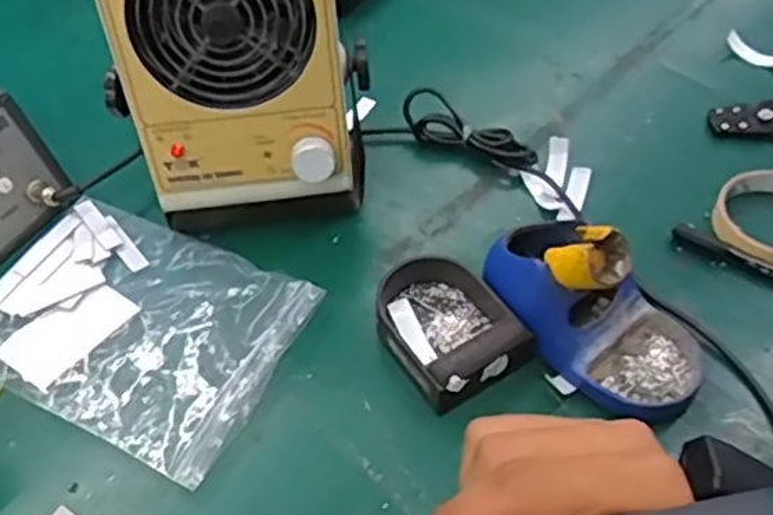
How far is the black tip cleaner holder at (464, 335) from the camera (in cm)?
53.7
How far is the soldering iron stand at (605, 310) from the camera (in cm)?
50.9
